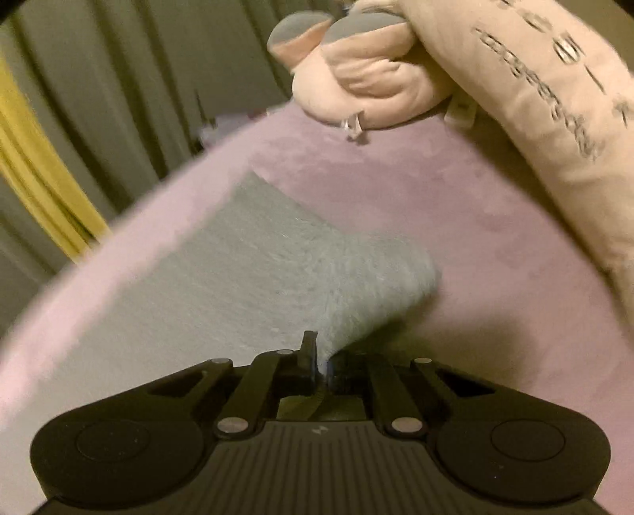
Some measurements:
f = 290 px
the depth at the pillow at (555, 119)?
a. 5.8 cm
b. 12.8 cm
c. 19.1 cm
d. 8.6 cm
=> b
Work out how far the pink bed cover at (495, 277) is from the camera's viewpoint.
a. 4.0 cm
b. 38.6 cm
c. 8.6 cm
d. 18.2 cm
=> d
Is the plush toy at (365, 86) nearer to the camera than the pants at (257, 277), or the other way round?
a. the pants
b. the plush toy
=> a
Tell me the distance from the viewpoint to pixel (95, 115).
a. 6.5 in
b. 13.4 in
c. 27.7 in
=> c
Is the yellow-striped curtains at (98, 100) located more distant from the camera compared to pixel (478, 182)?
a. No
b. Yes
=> b
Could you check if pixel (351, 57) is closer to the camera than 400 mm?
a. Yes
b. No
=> a
